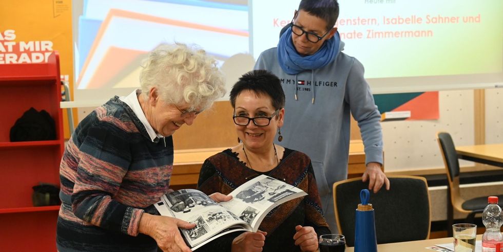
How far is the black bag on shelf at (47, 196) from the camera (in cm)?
372.7
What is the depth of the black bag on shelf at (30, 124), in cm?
366.2
